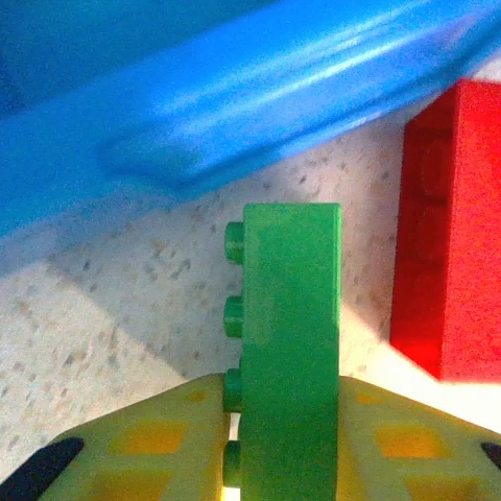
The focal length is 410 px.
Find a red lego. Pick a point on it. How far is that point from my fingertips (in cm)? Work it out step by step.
Where the fingertips would meet: pixel (280, 399), depth ≈ 9.3 cm
Red lego: pixel (473, 200), depth ≈ 8.3 cm
Forward = object depth - fingertip depth = 8.3 - 9.3 = -1.0 cm
Right of the fingertips ≈ 4.0 cm
Down from the fingertips ≈ -4.4 cm
Total distance = √(forward² + right² + down²) = √((-1.0)² + 4.0² + (-4.4)²) = 6.0 cm
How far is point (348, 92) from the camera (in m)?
0.07
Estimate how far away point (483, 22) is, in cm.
6.7
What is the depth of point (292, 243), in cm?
8.3
